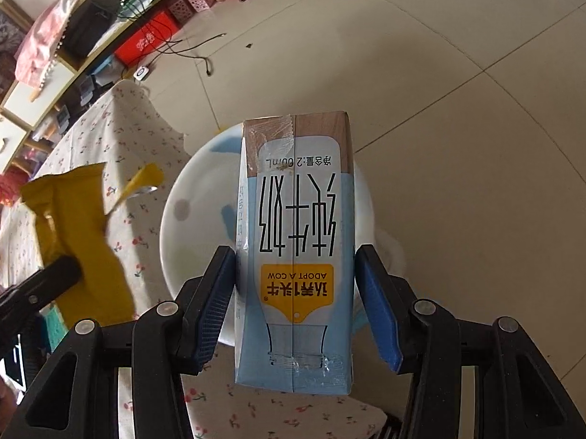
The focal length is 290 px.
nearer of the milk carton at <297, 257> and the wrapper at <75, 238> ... milk carton
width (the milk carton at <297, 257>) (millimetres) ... 46
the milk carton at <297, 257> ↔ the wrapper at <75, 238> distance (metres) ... 0.14
